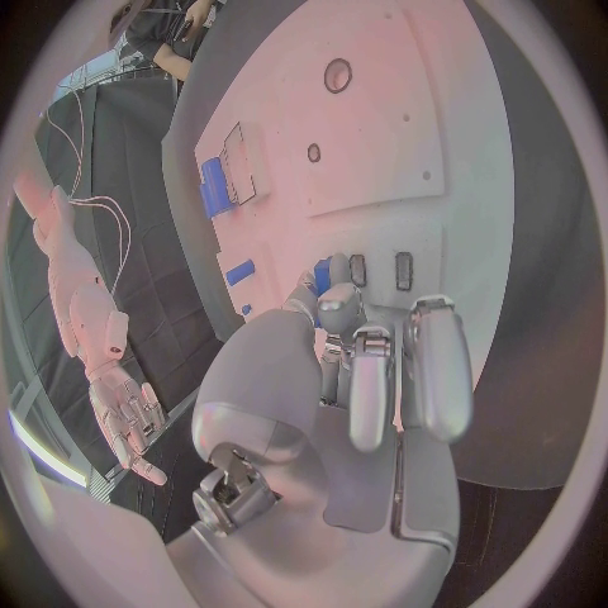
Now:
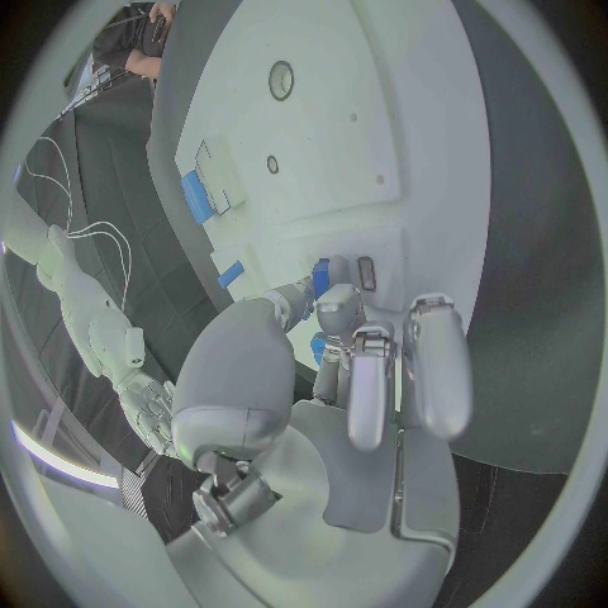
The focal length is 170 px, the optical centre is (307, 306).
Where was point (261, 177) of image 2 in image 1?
[297, 167]
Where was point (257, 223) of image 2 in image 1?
[280, 218]
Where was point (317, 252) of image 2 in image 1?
[347, 248]
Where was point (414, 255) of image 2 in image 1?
[450, 253]
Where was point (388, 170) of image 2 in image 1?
[434, 168]
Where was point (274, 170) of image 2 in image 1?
[314, 158]
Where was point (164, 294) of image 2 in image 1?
[156, 297]
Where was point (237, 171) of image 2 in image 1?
[267, 161]
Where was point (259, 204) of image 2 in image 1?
[286, 197]
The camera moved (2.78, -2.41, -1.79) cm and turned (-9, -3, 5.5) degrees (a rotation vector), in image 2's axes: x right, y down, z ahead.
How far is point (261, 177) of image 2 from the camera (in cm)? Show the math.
Same point in image 1: (297, 167)
Lens distortion: too large to triangulate
Depth ~ 13.1 cm
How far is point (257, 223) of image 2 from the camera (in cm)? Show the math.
Same point in image 1: (280, 218)
Lens distortion: too large to triangulate
Depth ~ 17.7 cm
